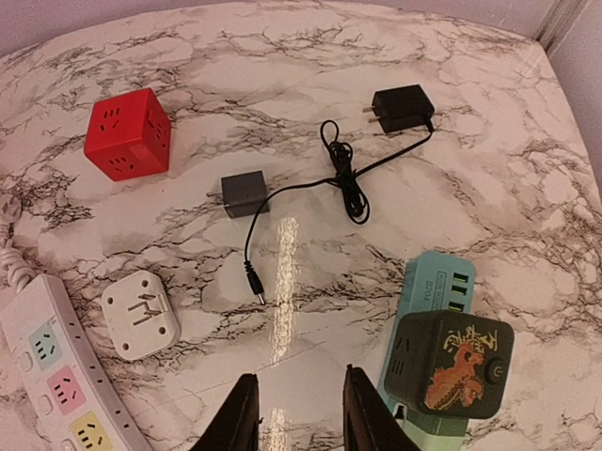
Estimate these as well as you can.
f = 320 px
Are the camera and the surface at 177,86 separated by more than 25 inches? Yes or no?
No

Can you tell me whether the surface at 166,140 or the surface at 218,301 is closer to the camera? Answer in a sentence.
The surface at 218,301 is in front.

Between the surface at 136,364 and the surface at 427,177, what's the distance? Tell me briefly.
Best guess: 11.8 inches.

